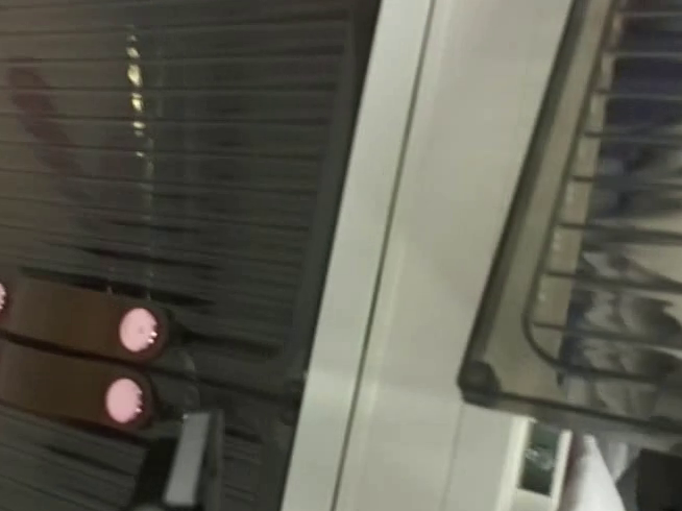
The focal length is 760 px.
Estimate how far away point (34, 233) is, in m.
0.31
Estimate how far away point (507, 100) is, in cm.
21.8
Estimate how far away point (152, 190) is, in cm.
28.0
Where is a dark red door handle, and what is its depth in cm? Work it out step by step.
Location: (81, 320)
Edges: (64, 348), (77, 287)
Size in the image = sqrt((77 - 64)^2 + (348 - 287)^2) = 62 px
Actual size ≈ 2.3 cm
Distance = focal length * actual size / size in the image = 760 * 2.3 / 62 = 28.2 cm
